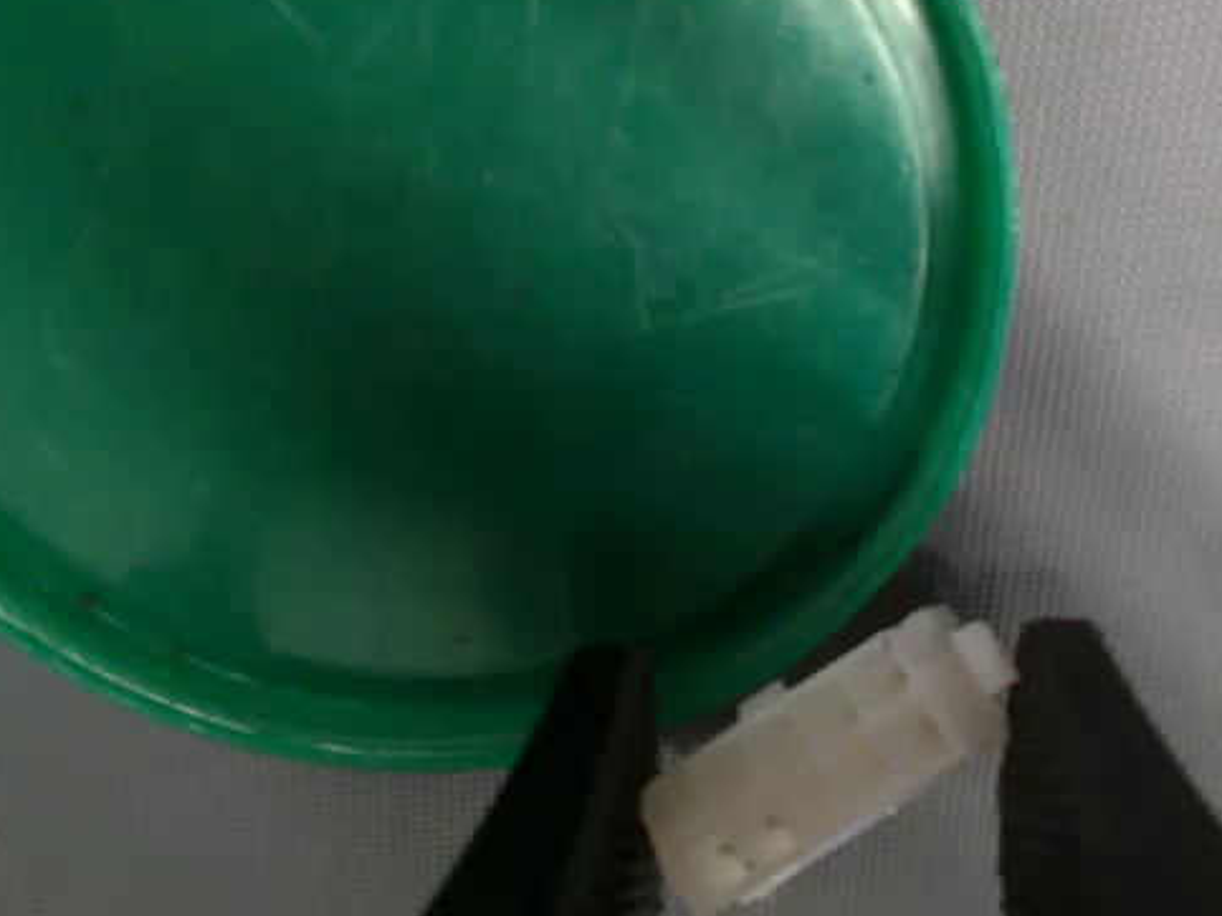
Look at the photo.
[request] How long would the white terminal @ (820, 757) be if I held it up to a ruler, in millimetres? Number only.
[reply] 27
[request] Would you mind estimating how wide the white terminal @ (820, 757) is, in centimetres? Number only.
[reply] 1.0
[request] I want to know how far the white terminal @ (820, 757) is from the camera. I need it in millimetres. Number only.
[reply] 106
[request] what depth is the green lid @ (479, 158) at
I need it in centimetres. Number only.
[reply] 10.4
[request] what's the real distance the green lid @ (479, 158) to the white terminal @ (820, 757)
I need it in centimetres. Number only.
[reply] 4.7
